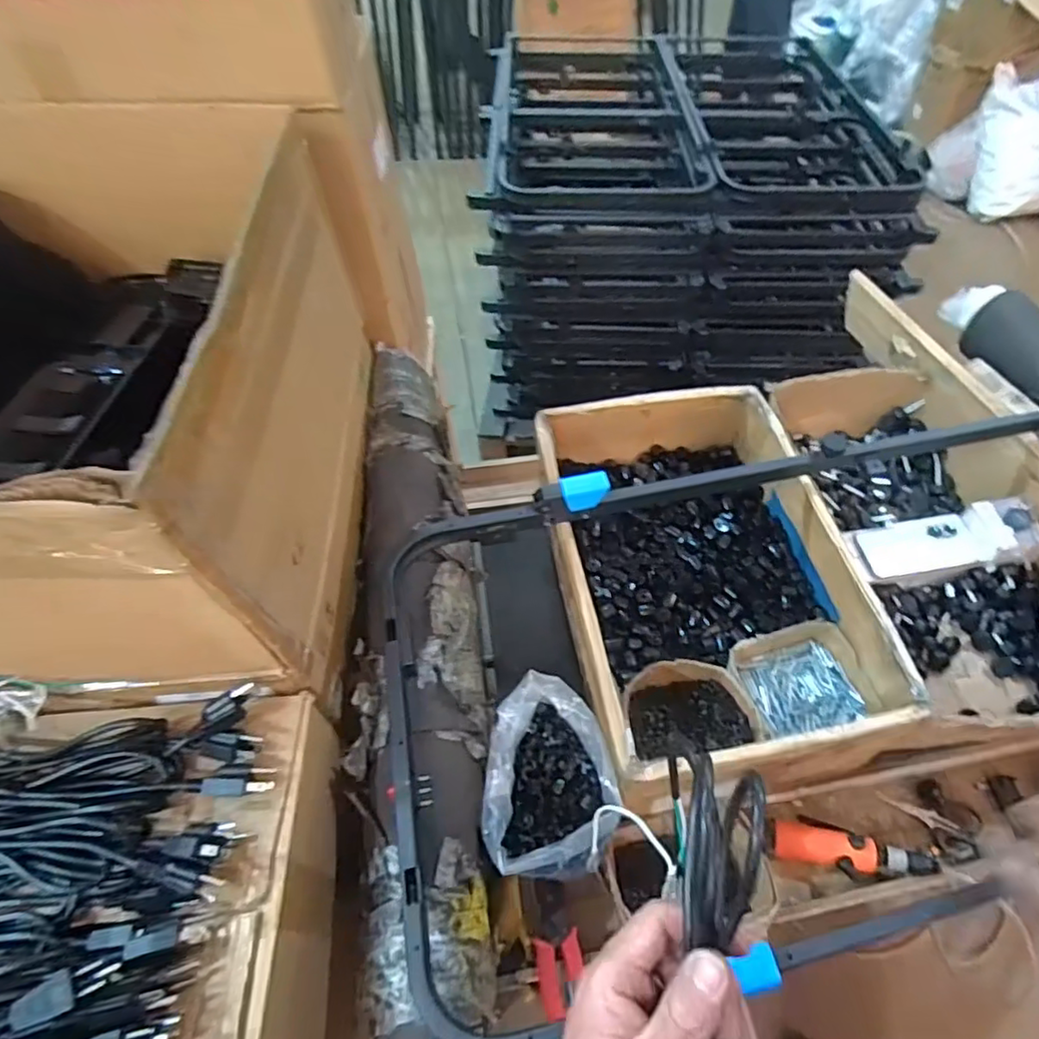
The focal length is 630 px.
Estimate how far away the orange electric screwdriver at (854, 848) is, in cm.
74.8
